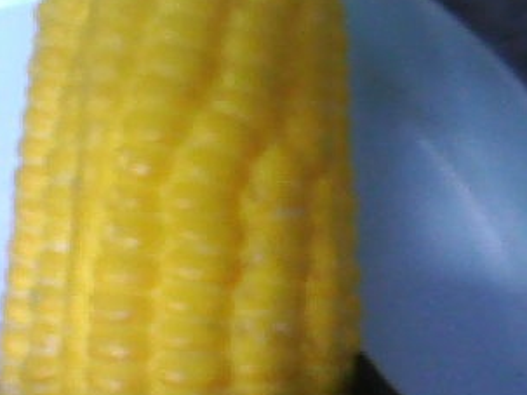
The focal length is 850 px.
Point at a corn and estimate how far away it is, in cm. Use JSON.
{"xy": [178, 338], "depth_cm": 9.1}
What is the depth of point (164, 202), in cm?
9.5
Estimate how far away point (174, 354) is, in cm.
9.1
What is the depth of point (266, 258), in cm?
9.6
